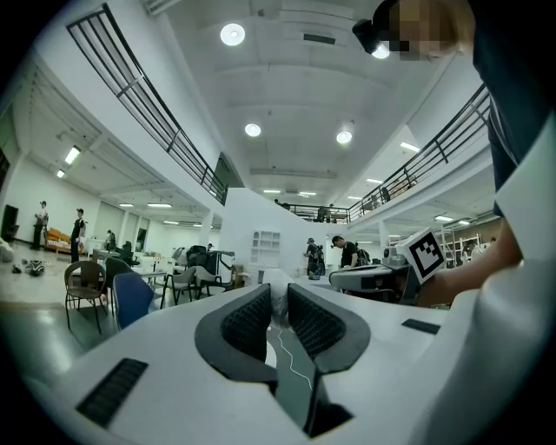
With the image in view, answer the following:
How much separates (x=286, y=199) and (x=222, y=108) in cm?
787.5

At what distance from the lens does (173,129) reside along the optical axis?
2.42 meters

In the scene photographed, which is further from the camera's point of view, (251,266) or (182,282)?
(251,266)

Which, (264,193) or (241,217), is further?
(264,193)

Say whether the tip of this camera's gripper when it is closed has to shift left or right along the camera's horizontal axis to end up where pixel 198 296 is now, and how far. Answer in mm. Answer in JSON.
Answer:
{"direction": "left", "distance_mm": 1452}

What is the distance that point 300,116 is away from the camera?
15.989 ft

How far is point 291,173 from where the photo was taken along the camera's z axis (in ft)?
28.53

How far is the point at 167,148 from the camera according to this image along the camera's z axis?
237.8cm

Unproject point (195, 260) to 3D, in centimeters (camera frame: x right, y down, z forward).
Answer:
(-208.7, 101.3, 284.7)

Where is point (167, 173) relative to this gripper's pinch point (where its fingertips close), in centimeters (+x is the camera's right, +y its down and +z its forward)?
(-262.3, -113.1, 227.7)

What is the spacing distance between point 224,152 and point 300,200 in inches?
279.29

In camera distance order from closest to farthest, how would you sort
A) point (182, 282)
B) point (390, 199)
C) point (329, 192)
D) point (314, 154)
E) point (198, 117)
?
point (182, 282), point (198, 117), point (390, 199), point (314, 154), point (329, 192)

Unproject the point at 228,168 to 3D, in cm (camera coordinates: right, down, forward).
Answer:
(-340.3, -339.2, 792.6)

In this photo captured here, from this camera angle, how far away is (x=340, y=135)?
14.593 feet

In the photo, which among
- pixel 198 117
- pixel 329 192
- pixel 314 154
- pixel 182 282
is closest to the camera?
pixel 182 282

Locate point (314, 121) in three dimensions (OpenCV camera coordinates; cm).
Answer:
(158.0, -445.1, 497.5)

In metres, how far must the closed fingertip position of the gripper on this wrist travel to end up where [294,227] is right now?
5.48

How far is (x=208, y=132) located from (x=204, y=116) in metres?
0.69

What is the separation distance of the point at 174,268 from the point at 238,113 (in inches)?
259.77

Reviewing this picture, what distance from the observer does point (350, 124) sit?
4.76m

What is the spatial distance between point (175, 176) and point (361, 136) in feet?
25.27

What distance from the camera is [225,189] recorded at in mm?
6179

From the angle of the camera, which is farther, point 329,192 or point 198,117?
point 329,192

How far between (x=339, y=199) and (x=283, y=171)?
506.2 centimetres

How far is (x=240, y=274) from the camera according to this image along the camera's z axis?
4182mm

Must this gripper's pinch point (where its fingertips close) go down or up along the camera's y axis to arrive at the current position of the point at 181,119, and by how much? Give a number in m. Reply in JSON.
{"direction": "up", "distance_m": 2.982}

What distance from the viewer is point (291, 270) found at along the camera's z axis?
495.5 cm
